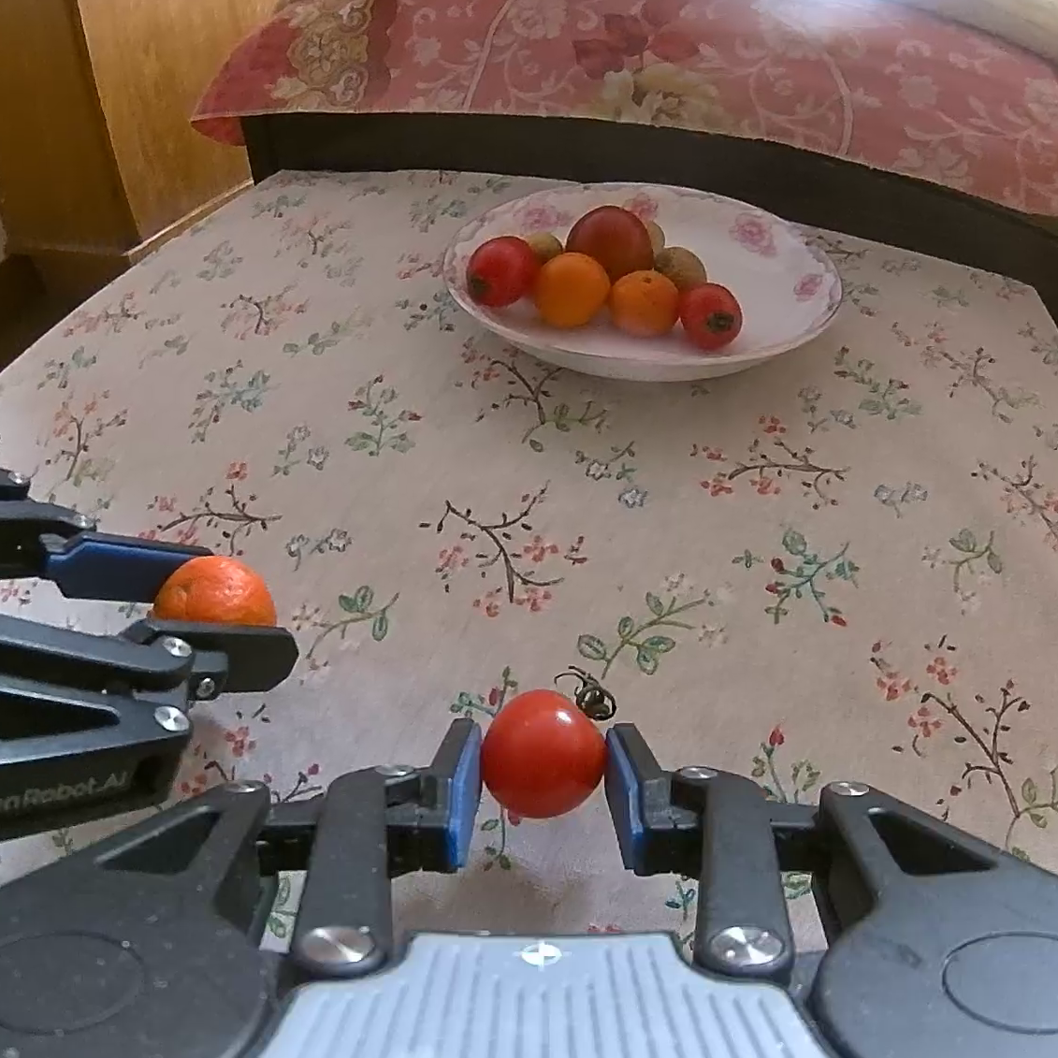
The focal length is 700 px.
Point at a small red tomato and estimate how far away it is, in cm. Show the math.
Position in the image: (541, 752)
Edge pixels: (496, 800), (583, 713)
Size in the image = √((583 − 496)² + (800 − 713)²) = 123 px
True size ≈ 2.5 cm
Depth = focal length × true size / size in the image = 700 × 2.5 / 123 = 14.2 cm
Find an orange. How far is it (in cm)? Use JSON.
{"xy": [208, 587], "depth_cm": 17.1}
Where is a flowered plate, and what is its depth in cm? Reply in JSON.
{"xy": [785, 283], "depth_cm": 30.5}
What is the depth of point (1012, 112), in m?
0.260
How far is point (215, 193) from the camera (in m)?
0.799
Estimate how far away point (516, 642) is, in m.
0.211
